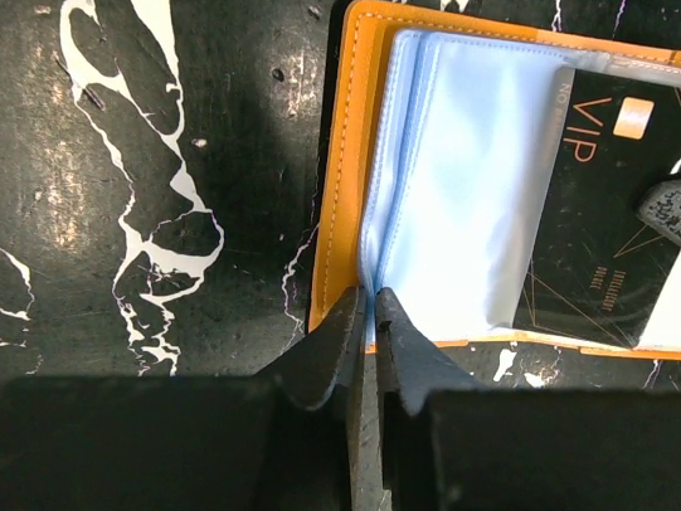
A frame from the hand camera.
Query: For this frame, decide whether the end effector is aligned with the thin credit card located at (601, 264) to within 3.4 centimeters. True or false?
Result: False
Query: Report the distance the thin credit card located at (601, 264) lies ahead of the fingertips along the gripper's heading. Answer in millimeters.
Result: Around 13 millimeters
